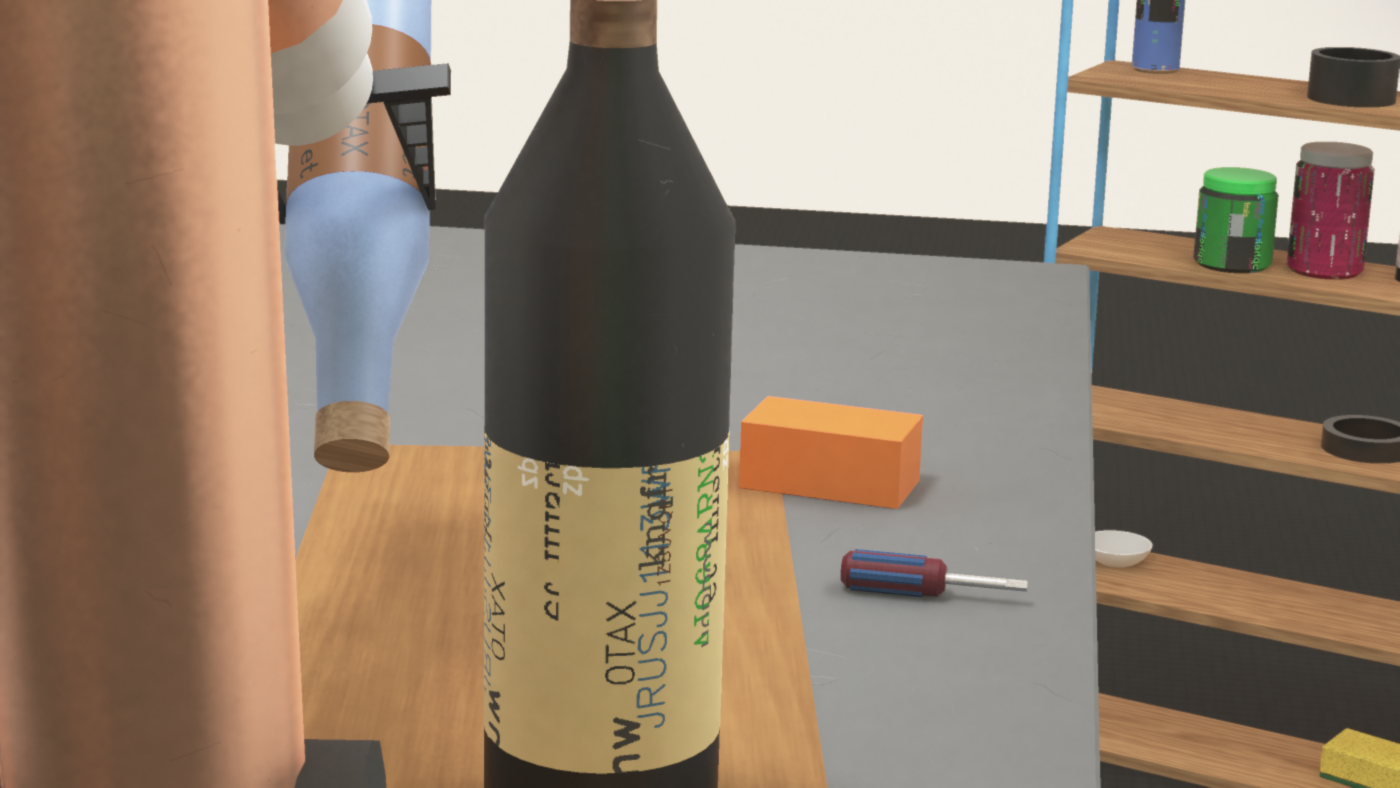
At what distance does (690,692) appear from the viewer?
91.2cm

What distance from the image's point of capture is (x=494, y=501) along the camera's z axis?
0.900m

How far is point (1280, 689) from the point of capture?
10.318 ft

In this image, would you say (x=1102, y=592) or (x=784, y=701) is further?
(x=1102, y=592)

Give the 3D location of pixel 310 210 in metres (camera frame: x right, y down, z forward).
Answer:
(-0.160, -0.075, 1.042)

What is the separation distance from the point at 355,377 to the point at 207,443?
446 mm

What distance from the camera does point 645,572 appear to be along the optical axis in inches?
34.89

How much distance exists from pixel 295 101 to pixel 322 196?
0.105 m

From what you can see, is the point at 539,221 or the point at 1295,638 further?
the point at 1295,638

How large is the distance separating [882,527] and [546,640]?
0.406m

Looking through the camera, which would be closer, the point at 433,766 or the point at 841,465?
the point at 433,766

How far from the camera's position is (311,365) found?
1516mm

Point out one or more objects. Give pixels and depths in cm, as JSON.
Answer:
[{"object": "block", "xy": [831, 452], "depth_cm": 130.1}, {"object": "bottle", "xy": [606, 431], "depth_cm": 86.8}]

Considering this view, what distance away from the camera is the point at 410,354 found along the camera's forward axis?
1.543m

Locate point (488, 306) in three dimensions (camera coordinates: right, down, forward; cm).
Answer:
(-7.4, -3.1, 88.6)

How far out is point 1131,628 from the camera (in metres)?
3.322

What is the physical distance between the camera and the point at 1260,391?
4.357 meters

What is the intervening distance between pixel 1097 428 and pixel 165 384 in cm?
234.0
